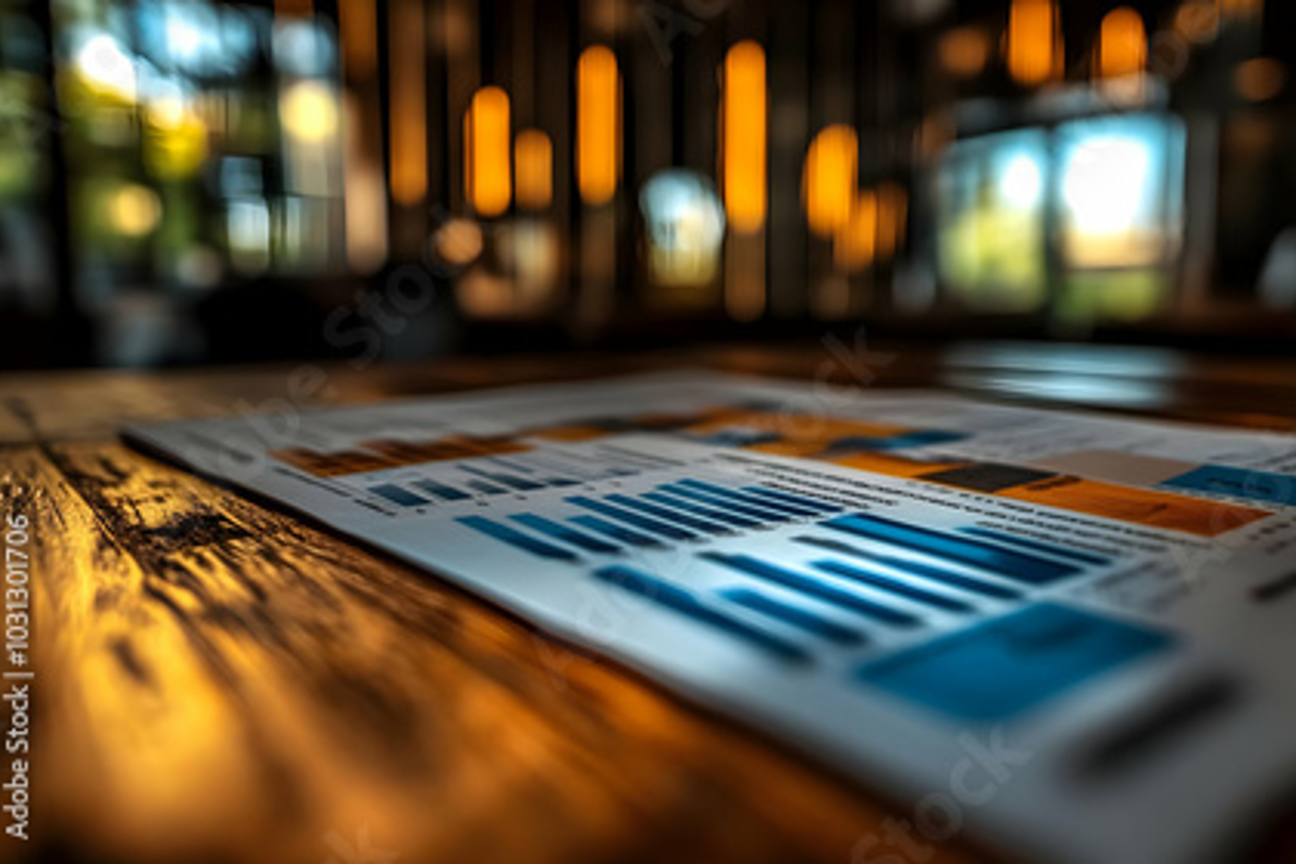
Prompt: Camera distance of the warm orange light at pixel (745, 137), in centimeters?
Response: Around 232.4 centimeters.

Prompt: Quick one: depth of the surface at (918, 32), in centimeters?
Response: Around 268.8 centimeters.

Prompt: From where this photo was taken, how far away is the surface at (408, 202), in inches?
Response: Around 86.0 inches.

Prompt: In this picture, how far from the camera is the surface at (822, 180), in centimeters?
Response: Around 241.5 centimeters.

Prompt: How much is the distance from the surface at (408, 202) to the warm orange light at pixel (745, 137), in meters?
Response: Around 0.694 meters.

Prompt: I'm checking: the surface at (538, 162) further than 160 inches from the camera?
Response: No.

